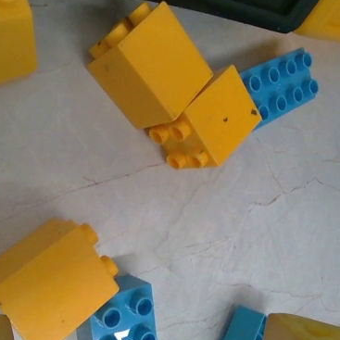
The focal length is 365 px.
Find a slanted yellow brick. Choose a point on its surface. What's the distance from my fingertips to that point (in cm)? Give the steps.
Where the fingertips would meet: pixel (137, 334), depth: about 9.3 cm
Slanted yellow brick: pixel (47, 283), depth: about 12.8 cm
Forward = object depth - fingertip depth = 12.8 - 9.3 = 3.5 cm
Right of the fingertips: about -3.1 cm
Down from the fingertips: about -0.4 cm
Straight-line distance = sqrt(forward^2 + right^2 + down^2) = sqrt(3.5^2 + (-3.1)^2 + (-0.4)^2) = 4.7 cm
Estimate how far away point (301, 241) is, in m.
0.25
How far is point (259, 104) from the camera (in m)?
0.20
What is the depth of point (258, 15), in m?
0.18
